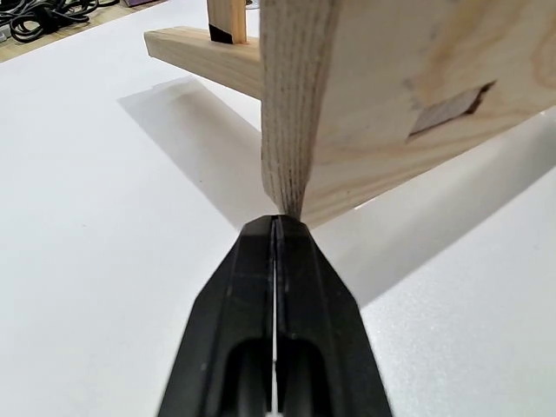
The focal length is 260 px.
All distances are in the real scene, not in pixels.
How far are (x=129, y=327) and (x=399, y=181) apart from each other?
0.142 meters

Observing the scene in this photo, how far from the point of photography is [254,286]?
0.063 metres

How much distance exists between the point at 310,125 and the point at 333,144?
0.011 m

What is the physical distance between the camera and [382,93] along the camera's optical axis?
0.078 m

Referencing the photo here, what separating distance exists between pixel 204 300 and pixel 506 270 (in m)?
0.152

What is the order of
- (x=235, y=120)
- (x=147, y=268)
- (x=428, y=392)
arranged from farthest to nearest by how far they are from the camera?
1. (x=235, y=120)
2. (x=147, y=268)
3. (x=428, y=392)

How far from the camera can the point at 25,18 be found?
388 millimetres

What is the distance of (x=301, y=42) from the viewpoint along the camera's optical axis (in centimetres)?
6.2

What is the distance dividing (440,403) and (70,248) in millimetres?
195

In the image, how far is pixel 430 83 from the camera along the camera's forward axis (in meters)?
0.087

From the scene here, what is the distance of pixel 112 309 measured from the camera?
12.9 cm

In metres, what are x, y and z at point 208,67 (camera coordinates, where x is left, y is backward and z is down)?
(0.039, -0.156, -0.087)

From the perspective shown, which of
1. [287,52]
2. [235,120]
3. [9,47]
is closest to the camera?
[287,52]

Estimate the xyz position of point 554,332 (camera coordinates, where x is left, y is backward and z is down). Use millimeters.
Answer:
(-123, -114, 52)

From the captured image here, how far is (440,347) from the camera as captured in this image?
11.3 cm

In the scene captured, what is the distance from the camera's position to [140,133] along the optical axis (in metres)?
0.217

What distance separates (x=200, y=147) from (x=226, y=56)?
78 millimetres

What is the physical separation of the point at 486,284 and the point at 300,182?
0.113m

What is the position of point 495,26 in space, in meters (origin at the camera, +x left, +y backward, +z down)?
(-0.075, -0.087, -0.064)

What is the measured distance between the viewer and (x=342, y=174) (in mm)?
92

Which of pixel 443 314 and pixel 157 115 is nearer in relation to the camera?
pixel 443 314

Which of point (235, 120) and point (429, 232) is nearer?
point (429, 232)
